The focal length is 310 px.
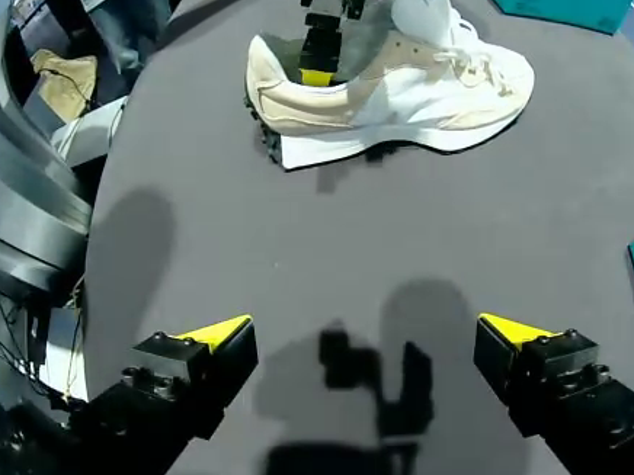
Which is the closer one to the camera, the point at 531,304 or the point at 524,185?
the point at 531,304

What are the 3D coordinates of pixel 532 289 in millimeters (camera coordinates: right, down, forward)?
(182, 50, 215)

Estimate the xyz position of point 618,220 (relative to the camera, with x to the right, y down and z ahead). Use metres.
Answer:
(0.316, -0.010, 0.209)

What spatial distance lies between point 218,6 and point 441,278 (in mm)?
589

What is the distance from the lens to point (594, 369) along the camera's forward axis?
2.14 inches

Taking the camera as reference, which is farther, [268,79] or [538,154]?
[538,154]

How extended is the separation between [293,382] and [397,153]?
0.738 feet

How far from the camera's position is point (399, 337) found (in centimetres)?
22.6

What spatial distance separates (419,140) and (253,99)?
0.154m

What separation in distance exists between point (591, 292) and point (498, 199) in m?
0.134

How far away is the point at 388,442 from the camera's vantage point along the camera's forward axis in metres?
0.200

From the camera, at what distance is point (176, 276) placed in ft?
0.902

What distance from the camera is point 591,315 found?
0.631ft

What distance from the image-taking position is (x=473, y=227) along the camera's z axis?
24.3 centimetres

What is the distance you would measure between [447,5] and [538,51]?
0.894 feet

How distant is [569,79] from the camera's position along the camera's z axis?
27.5 centimetres

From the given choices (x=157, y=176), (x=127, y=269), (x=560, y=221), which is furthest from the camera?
(x=157, y=176)

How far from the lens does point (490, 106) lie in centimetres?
22.8

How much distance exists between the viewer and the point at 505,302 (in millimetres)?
217

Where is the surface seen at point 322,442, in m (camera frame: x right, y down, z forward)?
(-0.003, 0.165, 0.208)

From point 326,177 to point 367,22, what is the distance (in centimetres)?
14.6

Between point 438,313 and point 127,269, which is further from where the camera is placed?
point 127,269

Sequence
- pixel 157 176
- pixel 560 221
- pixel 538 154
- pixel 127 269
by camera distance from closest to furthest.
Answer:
pixel 560 221 → pixel 538 154 → pixel 127 269 → pixel 157 176
